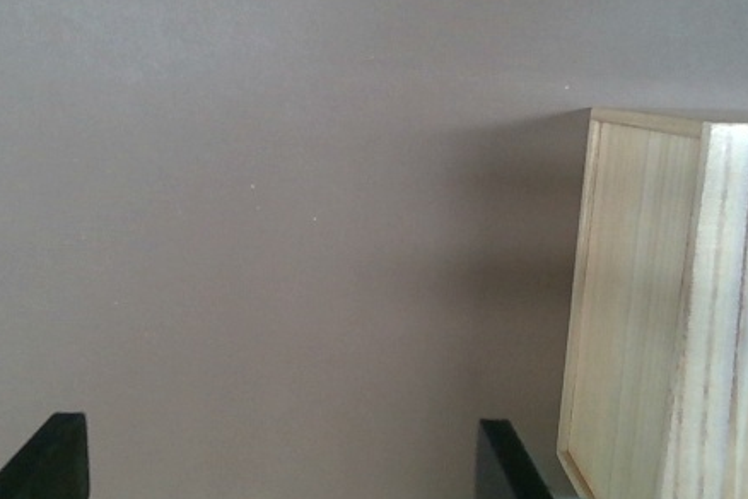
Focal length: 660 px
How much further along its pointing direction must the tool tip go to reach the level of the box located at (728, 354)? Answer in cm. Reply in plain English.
Ignoring sideways offset, the box located at (728, 354) is ahead of the fingertips along the gripper's pointing direction by 25.0 centimetres.
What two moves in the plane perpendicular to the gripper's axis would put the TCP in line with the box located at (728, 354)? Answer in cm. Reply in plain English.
The alignment correction needed for the box located at (728, 354) in the gripper's frame is 26.7 centimetres right and 5.4 centimetres down.
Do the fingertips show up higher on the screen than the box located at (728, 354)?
No.
